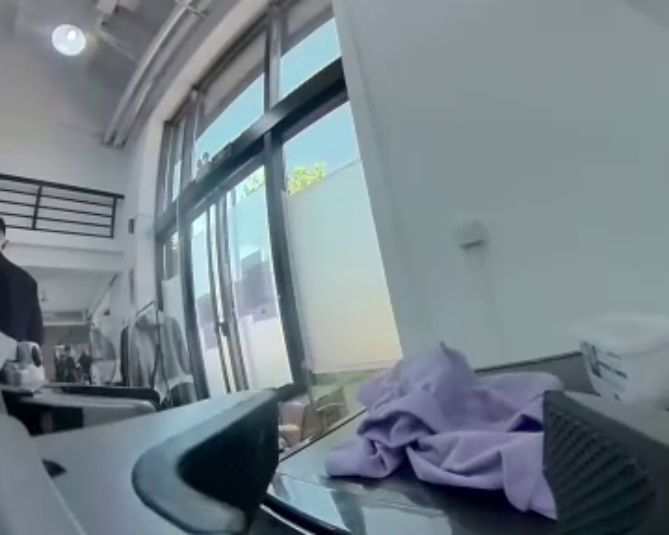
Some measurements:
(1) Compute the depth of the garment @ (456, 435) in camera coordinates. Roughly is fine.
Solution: 9 in
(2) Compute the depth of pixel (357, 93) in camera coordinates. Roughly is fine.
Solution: 51 in
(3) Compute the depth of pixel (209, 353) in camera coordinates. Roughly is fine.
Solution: 113 in
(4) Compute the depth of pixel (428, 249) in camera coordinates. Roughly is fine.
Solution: 40 in
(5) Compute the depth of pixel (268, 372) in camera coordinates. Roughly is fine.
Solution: 88 in
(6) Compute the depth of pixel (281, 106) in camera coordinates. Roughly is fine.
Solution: 84 in
